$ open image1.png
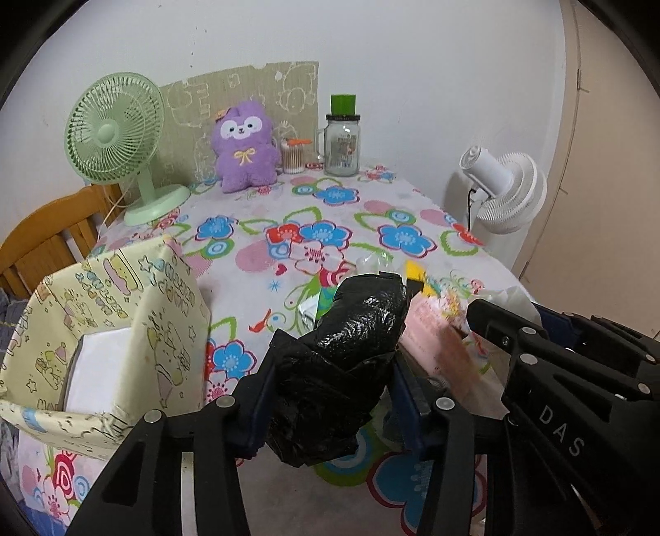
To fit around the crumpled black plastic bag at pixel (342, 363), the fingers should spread 2 in.
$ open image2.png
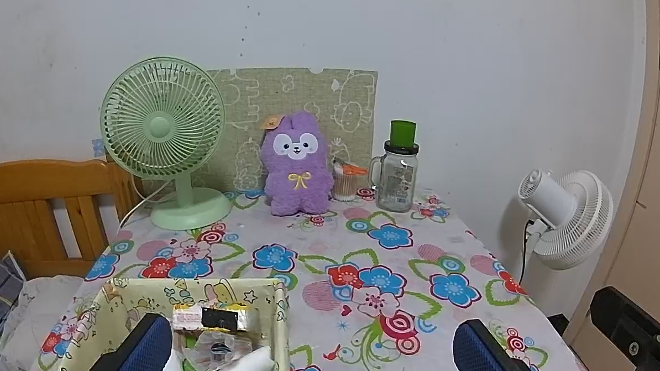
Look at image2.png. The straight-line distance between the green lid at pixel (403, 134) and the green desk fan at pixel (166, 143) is 17 in.
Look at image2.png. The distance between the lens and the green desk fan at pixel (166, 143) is 20 in.
